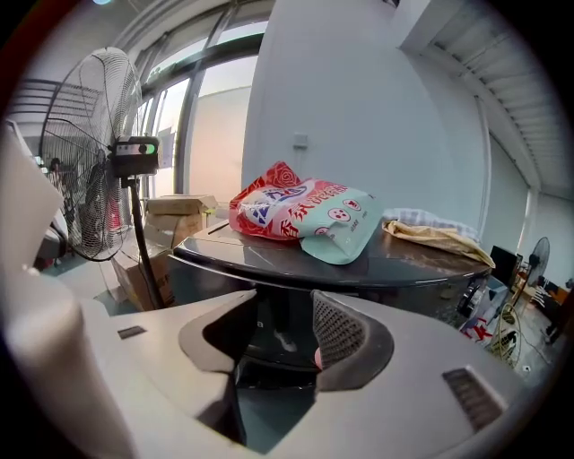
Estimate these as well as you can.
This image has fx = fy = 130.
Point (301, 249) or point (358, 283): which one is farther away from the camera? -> point (301, 249)
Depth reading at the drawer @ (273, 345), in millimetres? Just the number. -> 120
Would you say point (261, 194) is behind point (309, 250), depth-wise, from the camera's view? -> yes
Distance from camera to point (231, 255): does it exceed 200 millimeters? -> no
